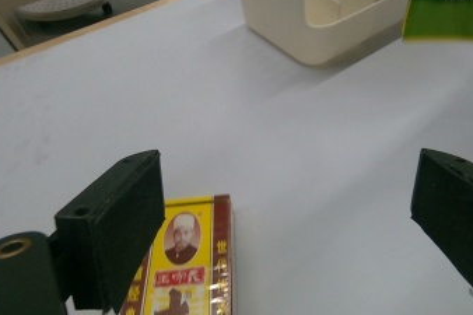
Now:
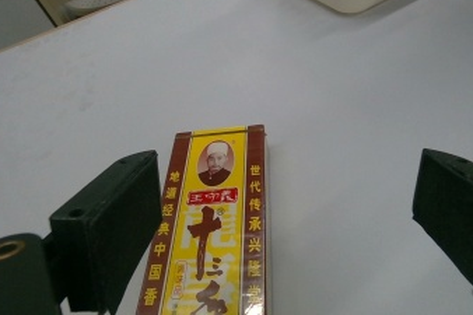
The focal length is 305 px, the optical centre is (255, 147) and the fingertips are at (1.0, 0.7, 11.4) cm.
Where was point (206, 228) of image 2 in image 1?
[173, 314]
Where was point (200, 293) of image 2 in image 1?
out of view
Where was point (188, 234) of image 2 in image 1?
out of view
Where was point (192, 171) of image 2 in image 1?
[158, 247]
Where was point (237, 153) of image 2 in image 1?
[203, 227]
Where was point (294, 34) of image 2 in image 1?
[259, 84]
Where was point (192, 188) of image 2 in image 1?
[159, 267]
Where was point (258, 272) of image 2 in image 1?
out of view
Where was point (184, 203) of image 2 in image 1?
[150, 285]
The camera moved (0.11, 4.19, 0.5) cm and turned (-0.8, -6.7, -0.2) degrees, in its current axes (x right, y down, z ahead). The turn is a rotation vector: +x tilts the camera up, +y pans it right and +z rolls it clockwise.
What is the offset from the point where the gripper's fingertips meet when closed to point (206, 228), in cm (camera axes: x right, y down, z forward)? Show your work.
In image 1: (173, 314)
Lens distortion: small
With the camera's turn undone = (173, 314) rotated by (0.8, 6.7, 0.2) degrees = (210, 304)
Shift in y = 304 - 228 = 76 px
Pixels from centre = 304 - 147 = 157 px
Depth = (focal length * move down - pixels from centre * move ahead) / shift = (305 * 4.19 - 157 * 0.5) / 76 = (1277.95 - 78.5) / 76 = 1199.45 / 76 = 15.8 cm
Right of the camera = (x - centre x) * depth / focal length = (206 - 255) * 15.8 / 305 = -2.5 cm
Down from the camera = (y - centre y) * depth / focal length = (228 - 147) * 15.8 / 305 = 4.2 cm
Offset = (right, down, depth) - fingertips = (-2.5, 4.2, 15.8) - (1.0, 0.7, 11.4) = (-3.5, 3.5, 4.4) cm
Between the fingers? no
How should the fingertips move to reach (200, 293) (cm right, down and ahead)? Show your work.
In image 1: out of view, so can't triangulate
Estimated depth ≈ 13.5 cm
Right of the camera = (x - centre x) * depth / focal length = (200 - 255) * 13.5 / 305 = -2.4 cm
Down from the camera = (y - centre y) * depth / focal length = (293 - 147) * 13.5 / 305 = 6.5 cm
Offset = (right, down, depth) - fingertips = (-2.4, 6.5, 13.5) - (1.0, 0.7, 11.4) = (-3.4, 5.8, 2.1) cm
Between the fingers? no
